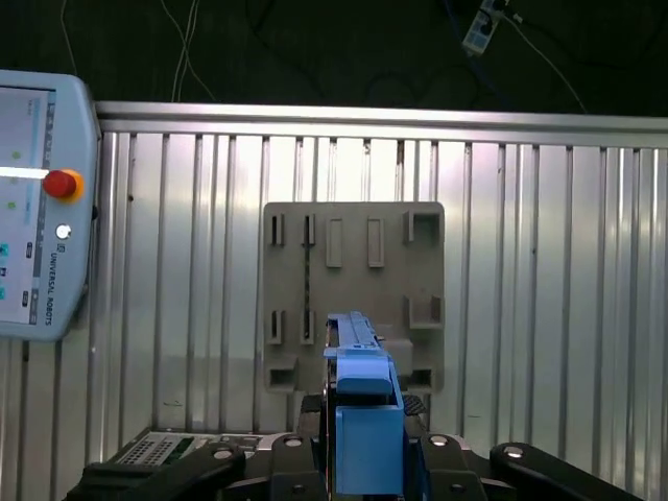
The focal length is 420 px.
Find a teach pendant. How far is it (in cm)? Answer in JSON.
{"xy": [31, 209], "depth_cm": 45.8}
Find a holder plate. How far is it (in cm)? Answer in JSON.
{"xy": [354, 293], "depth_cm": 47.7}
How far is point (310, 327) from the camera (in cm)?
45.6
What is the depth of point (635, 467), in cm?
47.8
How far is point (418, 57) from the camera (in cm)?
132.8
